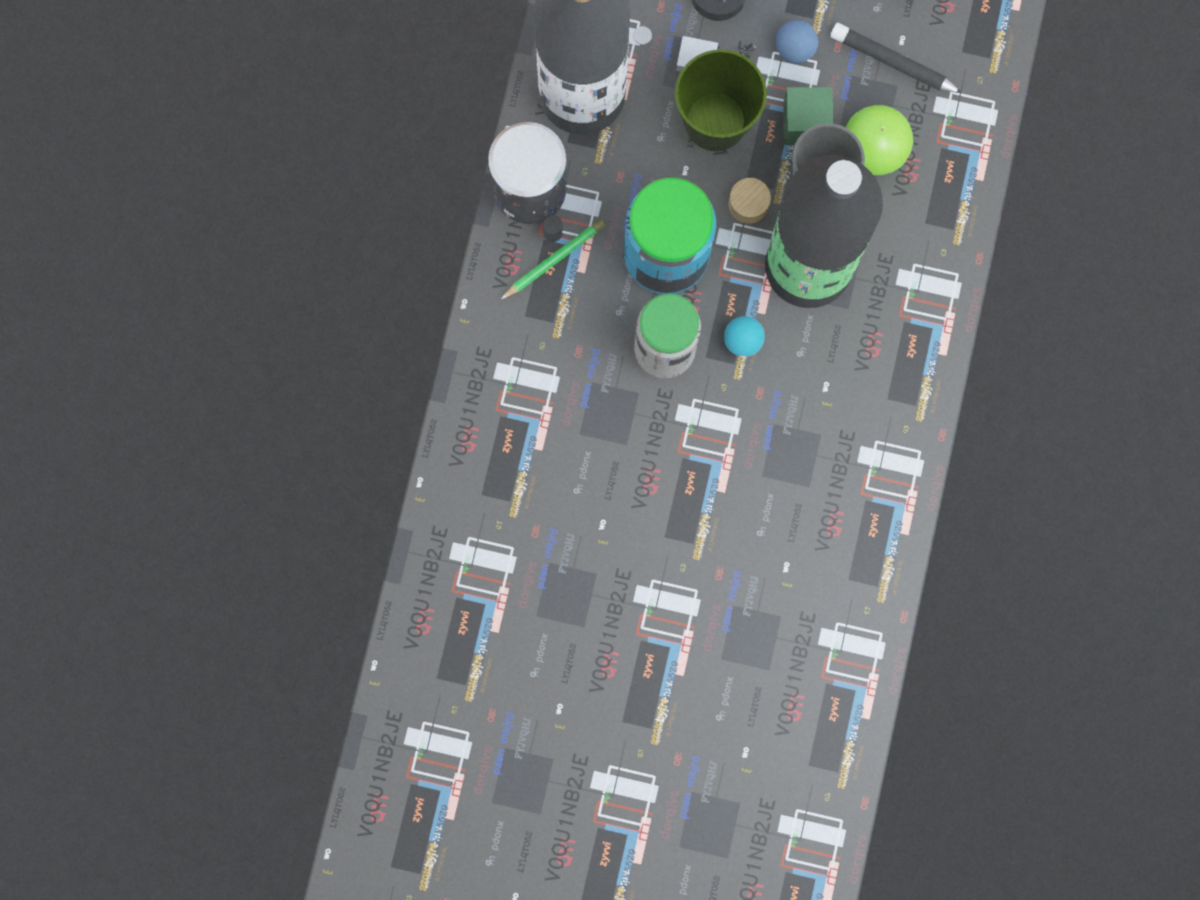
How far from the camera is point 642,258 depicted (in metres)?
2.155

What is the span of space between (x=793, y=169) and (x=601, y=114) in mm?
200

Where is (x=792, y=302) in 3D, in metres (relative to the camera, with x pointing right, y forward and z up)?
(0.191, 2.253, 0.147)

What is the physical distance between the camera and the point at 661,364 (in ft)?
7.151

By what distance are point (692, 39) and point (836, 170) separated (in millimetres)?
385

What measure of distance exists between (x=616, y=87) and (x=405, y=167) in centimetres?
102.3

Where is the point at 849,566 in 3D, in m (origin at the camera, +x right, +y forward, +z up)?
(0.244, 2.219, -0.114)

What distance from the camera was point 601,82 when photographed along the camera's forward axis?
2141 mm

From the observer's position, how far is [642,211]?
213.5 cm

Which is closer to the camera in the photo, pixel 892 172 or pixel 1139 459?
pixel 892 172

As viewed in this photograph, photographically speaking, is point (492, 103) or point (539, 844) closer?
point (539, 844)

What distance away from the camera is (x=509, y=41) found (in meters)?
3.202

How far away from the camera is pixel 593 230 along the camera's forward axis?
226.4 cm

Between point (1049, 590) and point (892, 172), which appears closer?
point (892, 172)

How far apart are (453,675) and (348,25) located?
1.314m

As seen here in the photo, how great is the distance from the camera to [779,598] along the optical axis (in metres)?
2.214

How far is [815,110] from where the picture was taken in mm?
2249
